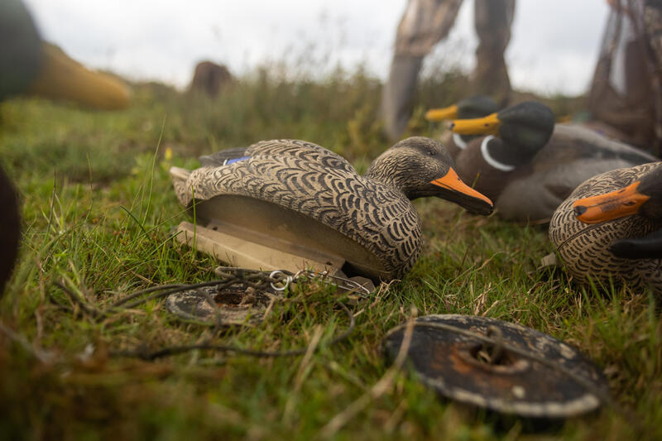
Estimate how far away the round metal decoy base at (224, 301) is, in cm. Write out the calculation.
Edges: (165, 298), (280, 298)
Actual size ≈ 9.6 cm
Size in pixels = 280 - 165 = 115 px
Focal length ≈ 470 px
Distance from the camera = focal length · actual size / size in pixels = 470 · 9.6 / 115 = 39.2 cm
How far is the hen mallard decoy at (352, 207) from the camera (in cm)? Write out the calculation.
Edges: (188, 209), (491, 201)
Actual size ≈ 28.5 cm
Size in pixels = √((491 - 188)² + (209 - 201)²) = 303 px
Distance from the camera = focal length · actual size / size in pixels = 470 · 28.5 / 303 = 44.2 cm
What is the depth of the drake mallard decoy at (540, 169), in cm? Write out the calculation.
Edges: (450, 125), (655, 160)
Actual size ≈ 28.0 cm
Size in pixels = √((655 - 450)² + (160 - 125)²) = 208 px
Distance from the camera = focal length · actual size / size in pixels = 470 · 28.0 / 208 = 63.3 cm
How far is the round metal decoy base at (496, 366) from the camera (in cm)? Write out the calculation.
Edges: (408, 345), (609, 395)
Actual size ≈ 13.7 cm
Size in pixels = √((609 - 408)² + (395 - 345)²) = 207 px
Distance from the camera = focal length · actual size / size in pixels = 470 · 13.7 / 207 = 31.1 cm
